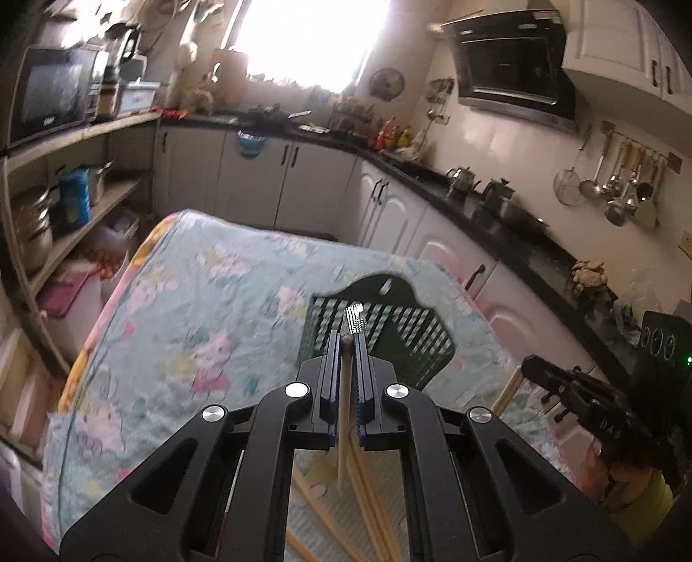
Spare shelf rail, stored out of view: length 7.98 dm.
Now find how far the spot at (326, 161) is from the worktop @ (182, 329). (Unit: millimetres) No need to be exact. Digits only.
Answer:
1455
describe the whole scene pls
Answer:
A kitchen with pale cabinets, a black counter along the walls and a bright window at the back. In front is a table with a patterned light blue cloth, with a dark perforated basket and several thin wooden sticks on it. A second black gripper device is held by a hand at the right.
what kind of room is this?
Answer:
a kitchen
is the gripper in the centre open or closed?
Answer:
closed on a thin stick
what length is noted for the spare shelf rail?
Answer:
7.98 dm
